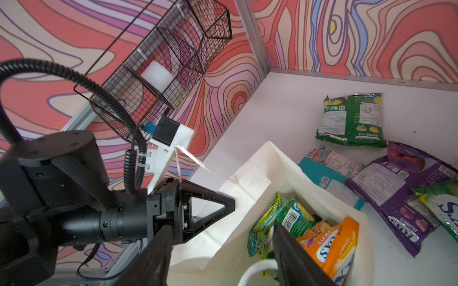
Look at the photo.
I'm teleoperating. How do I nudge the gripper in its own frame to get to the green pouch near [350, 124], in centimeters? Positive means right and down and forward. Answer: +31.7, +5.1, +31.2
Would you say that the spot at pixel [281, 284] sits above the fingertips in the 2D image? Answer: No.
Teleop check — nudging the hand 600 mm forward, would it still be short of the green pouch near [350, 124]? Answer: No.
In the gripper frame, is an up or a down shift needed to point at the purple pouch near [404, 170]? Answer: down
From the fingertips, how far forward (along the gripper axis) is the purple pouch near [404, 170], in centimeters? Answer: 18.1
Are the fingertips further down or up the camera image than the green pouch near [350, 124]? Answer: Down.
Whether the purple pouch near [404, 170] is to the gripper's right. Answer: Yes.
